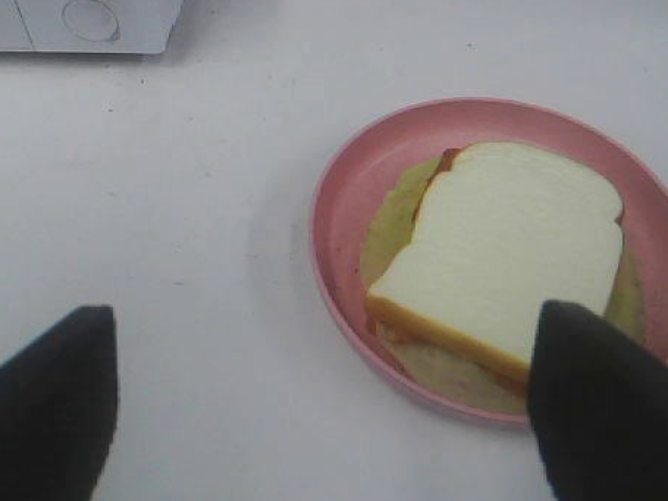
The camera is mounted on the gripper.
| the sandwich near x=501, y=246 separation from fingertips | 265 mm |
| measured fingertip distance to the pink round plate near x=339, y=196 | 316 mm |
